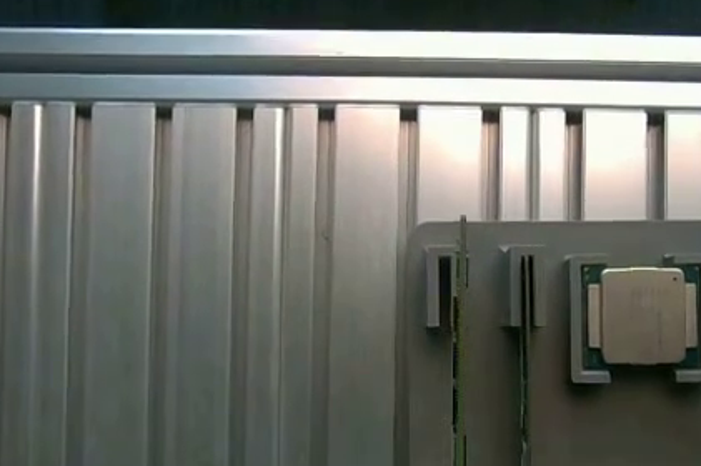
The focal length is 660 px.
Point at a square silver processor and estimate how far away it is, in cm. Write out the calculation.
Pixel: (646, 298)
Edges: (645, 268), (645, 363)
Size in the image = 363 - 268 = 95 px
Real size ≈ 4.3 cm
Depth = focal length · real size / size in the image = 660 · 4.3 / 95 = 29.9 cm
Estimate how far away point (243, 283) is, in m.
0.315
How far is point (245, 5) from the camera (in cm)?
116.0
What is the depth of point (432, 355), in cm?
30.9
